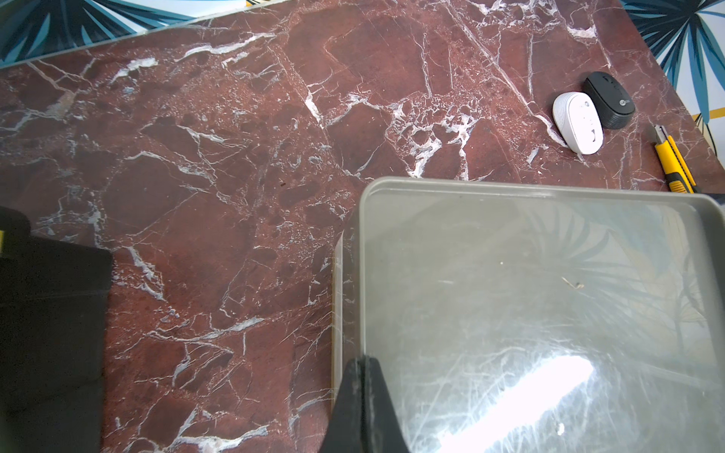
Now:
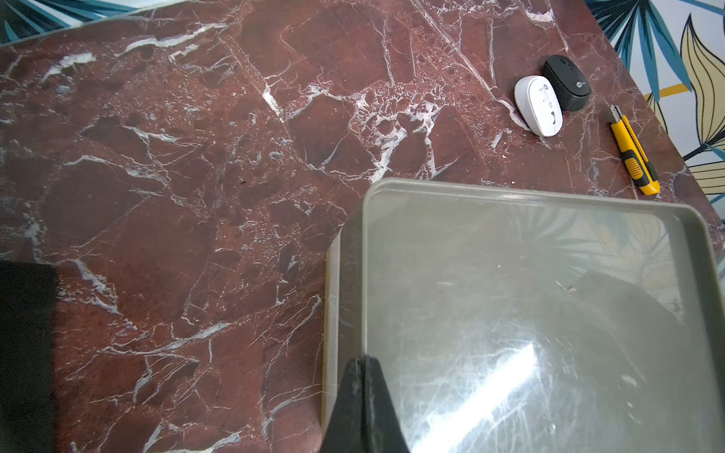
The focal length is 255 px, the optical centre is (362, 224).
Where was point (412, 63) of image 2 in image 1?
[450, 75]
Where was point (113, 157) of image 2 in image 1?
[167, 154]
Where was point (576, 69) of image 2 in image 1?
[619, 87]
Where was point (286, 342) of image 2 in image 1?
[316, 341]
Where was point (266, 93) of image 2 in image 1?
[308, 100]
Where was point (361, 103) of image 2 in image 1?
[398, 113]
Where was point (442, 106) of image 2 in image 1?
[478, 119]
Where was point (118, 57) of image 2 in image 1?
[177, 62]
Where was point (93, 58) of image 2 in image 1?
[156, 62]
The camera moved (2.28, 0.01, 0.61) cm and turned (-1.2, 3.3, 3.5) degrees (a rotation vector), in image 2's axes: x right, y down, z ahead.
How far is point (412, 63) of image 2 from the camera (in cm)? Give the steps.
In image 1: (450, 75)
Lens distortion: small, but non-square pixels can throw off triangulation
Depth by eye ≈ 38.9 cm
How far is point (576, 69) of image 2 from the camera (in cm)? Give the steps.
In image 1: (619, 87)
Lens distortion: small, but non-square pixels can throw off triangulation
Depth by eye ≈ 42.6 cm
